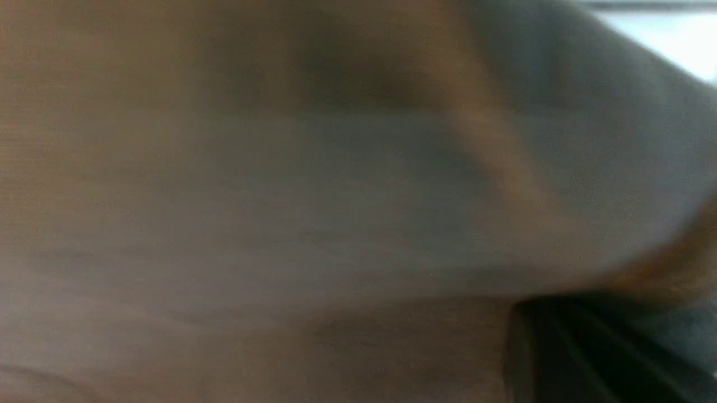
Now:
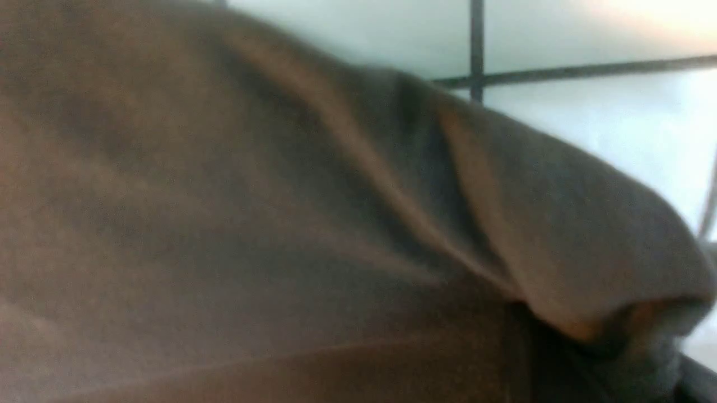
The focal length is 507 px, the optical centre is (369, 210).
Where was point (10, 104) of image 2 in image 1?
out of view
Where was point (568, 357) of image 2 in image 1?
on the gripper
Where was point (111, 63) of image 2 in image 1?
out of view
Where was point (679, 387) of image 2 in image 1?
on the gripper
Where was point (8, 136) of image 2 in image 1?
out of view
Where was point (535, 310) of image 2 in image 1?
on the gripper
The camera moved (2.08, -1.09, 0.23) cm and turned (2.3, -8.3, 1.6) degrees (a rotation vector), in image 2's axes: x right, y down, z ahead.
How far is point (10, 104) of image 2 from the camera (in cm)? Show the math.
Match in image 1: out of view, so can't triangulate
Estimated depth ≈ 12.8 cm
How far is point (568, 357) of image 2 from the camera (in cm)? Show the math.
Match in image 1: it moves with the camera, so can't triangulate
Estimated depth ≈ 9.0 cm
